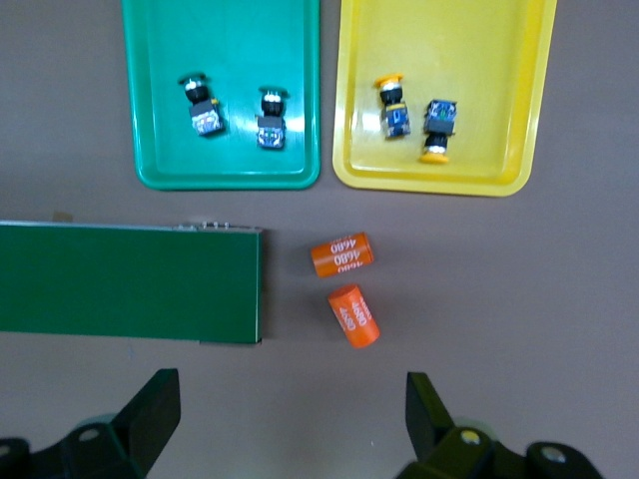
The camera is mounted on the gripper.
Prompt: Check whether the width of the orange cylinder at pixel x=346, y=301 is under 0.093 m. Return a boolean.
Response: true

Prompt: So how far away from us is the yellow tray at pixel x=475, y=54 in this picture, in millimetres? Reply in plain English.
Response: The z-distance from the camera to the yellow tray at pixel x=475, y=54 is 509 mm.

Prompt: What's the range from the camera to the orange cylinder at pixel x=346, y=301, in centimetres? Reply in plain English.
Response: Along the camera's viewing axis, the orange cylinder at pixel x=346, y=301 is 53.4 cm out.

